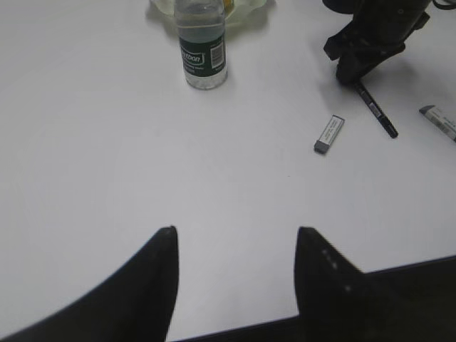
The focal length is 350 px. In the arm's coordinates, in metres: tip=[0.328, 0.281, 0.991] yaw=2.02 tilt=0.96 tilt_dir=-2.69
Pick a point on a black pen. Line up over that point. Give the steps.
Black pen: pixel (361, 90)
Going straight down, the gripper lands at: (232, 339)
Offset right in the picture ≈ 0.168 m
Offset up in the picture ≈ 0.292 m
Picture right, in the arm's axes = (cos(yaw), sin(yaw)) = (cos(2.02), sin(2.02)) = (-0.434, 0.901)
Picture up, in the arm's axes = (-sin(yaw), cos(yaw)) = (-0.901, -0.434)
Move = offset right × picture right + offset up × picture up = 0.168 × (-0.434, 0.901) + 0.292 × (-0.901, -0.434) = (-0.336, 0.025) m
Goal = tip + move = (0.328, 0.281) + (-0.336, 0.025) = (-0.008, 0.306) m
Length of the move = √((-0.336)² + 0.025²) = 0.337 m
Lined up before moving (within 0.02 m)? 0.337 ≥ 0.02, so no
